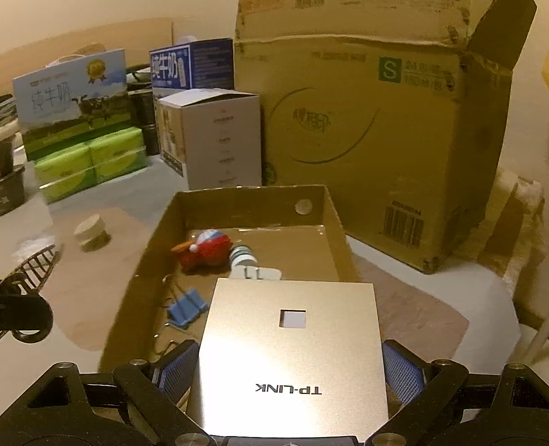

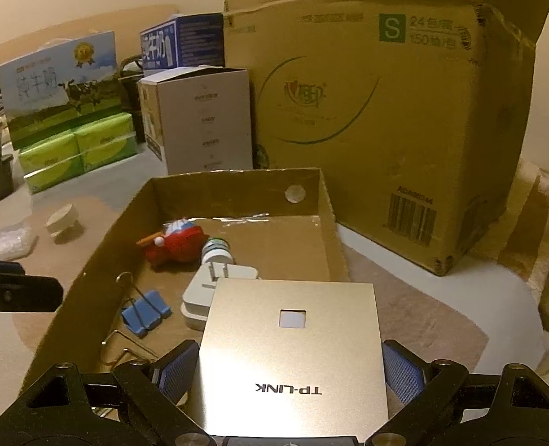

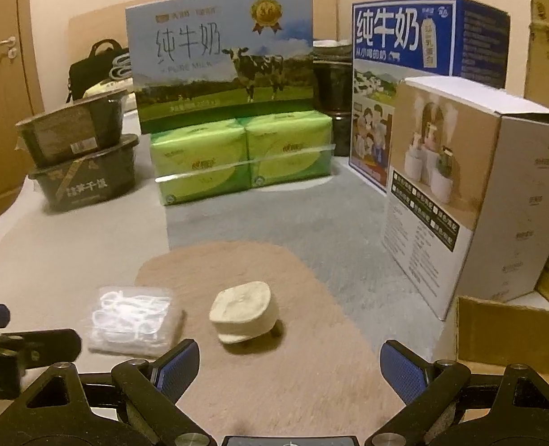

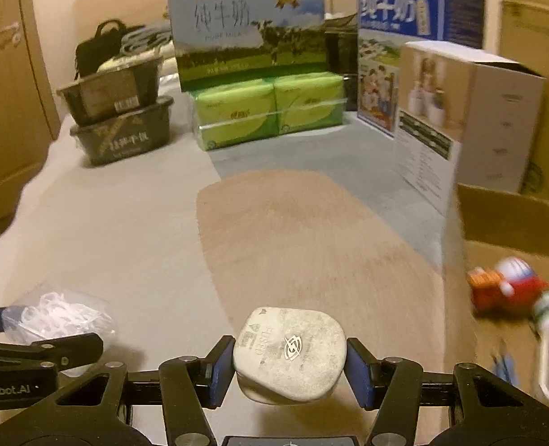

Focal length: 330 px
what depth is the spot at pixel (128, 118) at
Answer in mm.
527
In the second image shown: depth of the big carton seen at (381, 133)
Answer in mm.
313
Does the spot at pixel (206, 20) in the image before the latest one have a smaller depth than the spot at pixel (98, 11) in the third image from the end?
yes
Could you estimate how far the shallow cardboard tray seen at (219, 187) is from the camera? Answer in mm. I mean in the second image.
403
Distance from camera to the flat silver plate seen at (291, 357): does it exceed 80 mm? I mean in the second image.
yes
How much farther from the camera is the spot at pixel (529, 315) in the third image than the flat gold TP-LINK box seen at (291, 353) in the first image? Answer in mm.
49
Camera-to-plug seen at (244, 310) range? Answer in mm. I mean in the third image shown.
234
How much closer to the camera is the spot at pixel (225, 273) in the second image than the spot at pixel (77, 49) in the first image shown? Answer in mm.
1064
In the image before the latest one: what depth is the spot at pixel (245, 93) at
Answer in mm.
473
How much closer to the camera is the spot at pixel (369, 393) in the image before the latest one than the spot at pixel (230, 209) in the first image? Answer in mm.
269
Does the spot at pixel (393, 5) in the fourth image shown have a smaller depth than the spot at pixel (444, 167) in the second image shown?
no
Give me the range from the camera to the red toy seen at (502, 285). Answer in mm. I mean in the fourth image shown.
205
